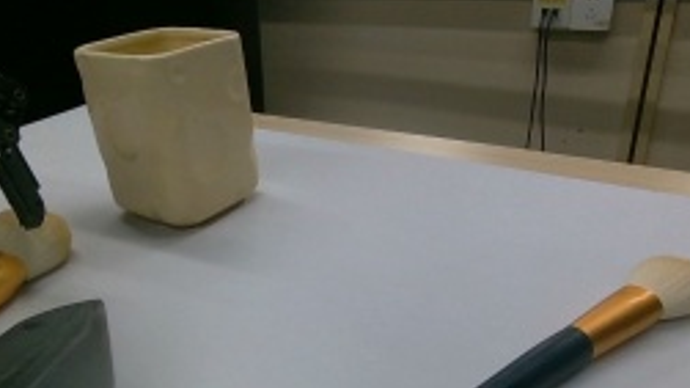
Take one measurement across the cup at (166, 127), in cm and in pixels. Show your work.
Physical size ≈ 9.8 cm
Opposite edges: (97, 142), (250, 111)
Size in the image = √((250 - 97)² + (142 - 111)²) = 156 px
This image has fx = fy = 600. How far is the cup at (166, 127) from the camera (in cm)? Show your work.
Distance = focal length × physical size / size in the image = 600 × 9.8 / 156 = 37.7 cm
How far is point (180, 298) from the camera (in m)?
0.32
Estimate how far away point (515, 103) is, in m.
1.47
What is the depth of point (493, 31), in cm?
141.4
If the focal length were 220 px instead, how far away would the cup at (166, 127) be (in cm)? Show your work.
Distance = focal length × physical size / size in the image = 220 × 9.8 / 156 = 13.8 cm
